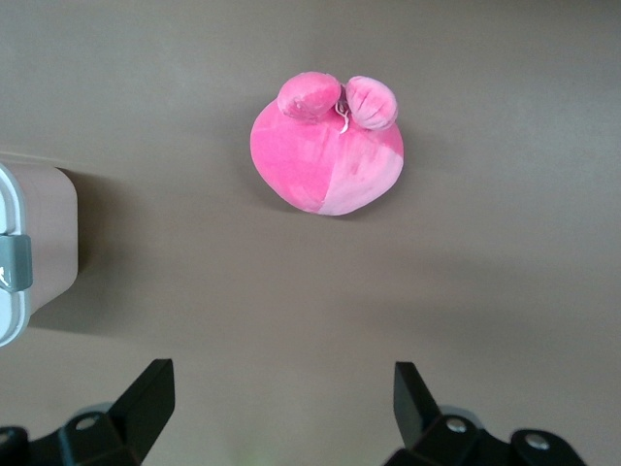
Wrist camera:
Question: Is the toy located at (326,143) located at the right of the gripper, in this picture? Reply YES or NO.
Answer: YES

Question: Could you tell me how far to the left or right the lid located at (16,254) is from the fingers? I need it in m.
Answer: 0.317 meters left

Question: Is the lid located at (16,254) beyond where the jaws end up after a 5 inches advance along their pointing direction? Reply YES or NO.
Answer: YES

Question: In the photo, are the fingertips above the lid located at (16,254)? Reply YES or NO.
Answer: NO

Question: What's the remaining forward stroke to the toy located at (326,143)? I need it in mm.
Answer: 251 millimeters

